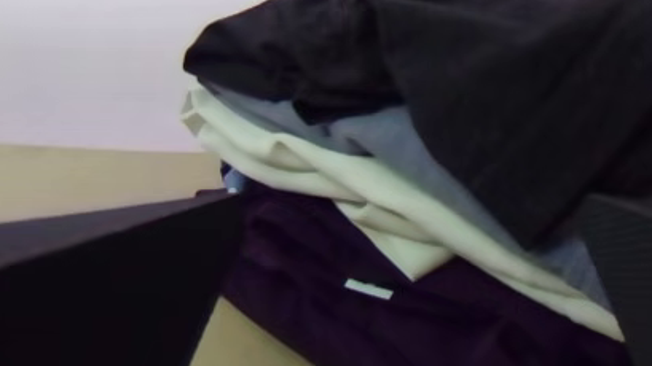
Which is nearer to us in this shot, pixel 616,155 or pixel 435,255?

Pixel 616,155.

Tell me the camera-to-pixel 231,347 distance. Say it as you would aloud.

Two hundred ninety-nine millimetres.

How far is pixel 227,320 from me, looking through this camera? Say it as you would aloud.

Three hundred twenty-one millimetres.

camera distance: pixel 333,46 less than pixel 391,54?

No.

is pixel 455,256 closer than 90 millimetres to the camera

No.

